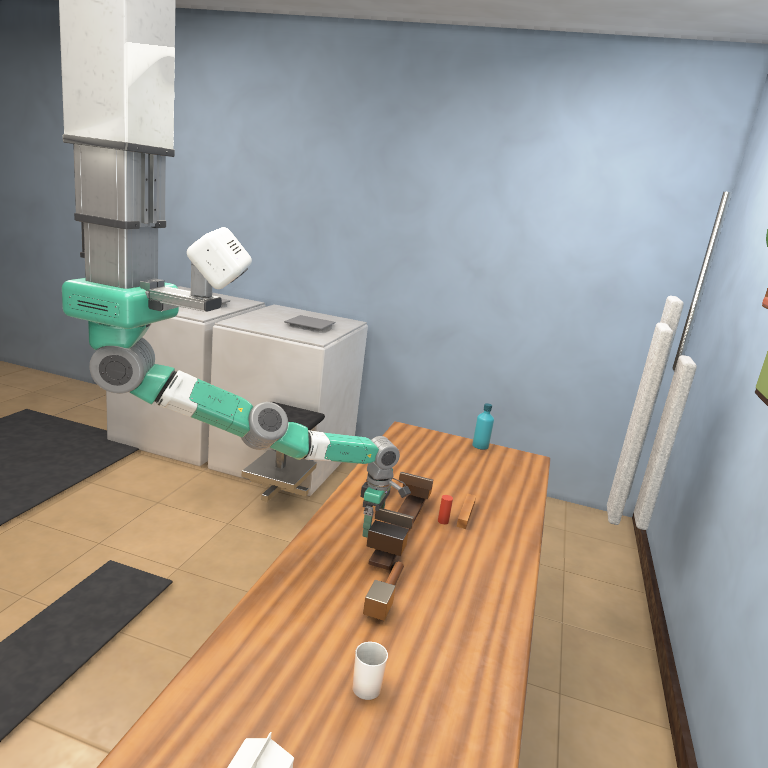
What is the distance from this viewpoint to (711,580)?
91.51 inches

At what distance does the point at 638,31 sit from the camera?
10.326 feet

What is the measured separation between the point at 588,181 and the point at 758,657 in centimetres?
261.5

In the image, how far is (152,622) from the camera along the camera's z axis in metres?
2.52

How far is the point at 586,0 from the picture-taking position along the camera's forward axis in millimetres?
2788

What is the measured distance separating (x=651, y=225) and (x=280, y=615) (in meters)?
3.07

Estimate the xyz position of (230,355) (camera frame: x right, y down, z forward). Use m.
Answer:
(-0.910, -0.169, 3.554)

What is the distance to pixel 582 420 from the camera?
3.86m

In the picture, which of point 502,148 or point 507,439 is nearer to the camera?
point 502,148

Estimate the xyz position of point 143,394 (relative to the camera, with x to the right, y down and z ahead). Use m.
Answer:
(-0.550, 0.024, 1.372)

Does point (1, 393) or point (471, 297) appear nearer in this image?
point (471, 297)

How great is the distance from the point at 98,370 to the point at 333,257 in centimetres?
287.4

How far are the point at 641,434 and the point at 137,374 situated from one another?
204.1 centimetres

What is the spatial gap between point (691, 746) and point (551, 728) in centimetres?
48.2

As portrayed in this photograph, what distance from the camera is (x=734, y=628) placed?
2.01 m

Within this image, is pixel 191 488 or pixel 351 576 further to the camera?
pixel 191 488

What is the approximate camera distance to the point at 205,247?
3.806 feet

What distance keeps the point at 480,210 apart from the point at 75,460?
2935mm

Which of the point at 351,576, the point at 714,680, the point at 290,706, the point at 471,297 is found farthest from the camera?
the point at 471,297

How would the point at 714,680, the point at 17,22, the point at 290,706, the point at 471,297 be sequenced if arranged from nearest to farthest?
the point at 290,706 → the point at 714,680 → the point at 471,297 → the point at 17,22

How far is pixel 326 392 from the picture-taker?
3544 millimetres

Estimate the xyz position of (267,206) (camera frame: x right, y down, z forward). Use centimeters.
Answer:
(-79.9, -121.7, 410.8)

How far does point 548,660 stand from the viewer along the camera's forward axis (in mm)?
2602
